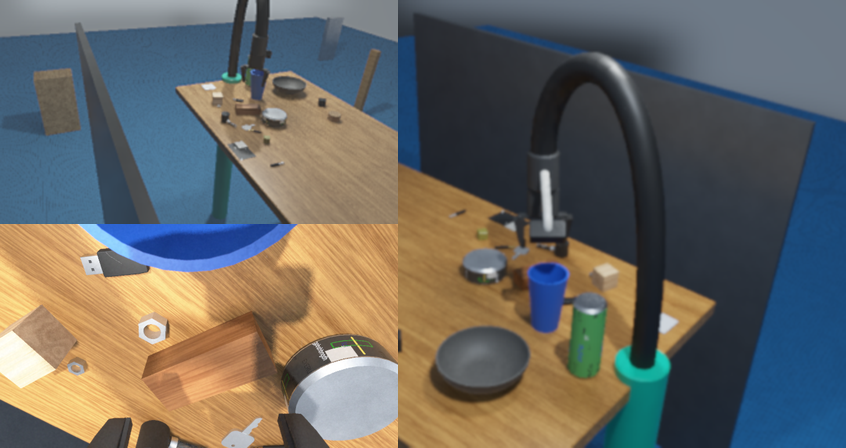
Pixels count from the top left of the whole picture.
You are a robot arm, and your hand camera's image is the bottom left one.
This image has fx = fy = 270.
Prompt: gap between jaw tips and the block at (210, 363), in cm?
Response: Around 7.6 centimetres.

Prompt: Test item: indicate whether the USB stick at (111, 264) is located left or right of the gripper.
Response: Left.

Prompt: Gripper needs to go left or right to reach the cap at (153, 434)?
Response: Left.

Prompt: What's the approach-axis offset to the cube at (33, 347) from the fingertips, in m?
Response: Around 0.068 metres.

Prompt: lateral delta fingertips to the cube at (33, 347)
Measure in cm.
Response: Left: 10.9 centimetres.

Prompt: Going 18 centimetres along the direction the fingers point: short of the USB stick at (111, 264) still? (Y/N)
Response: N.

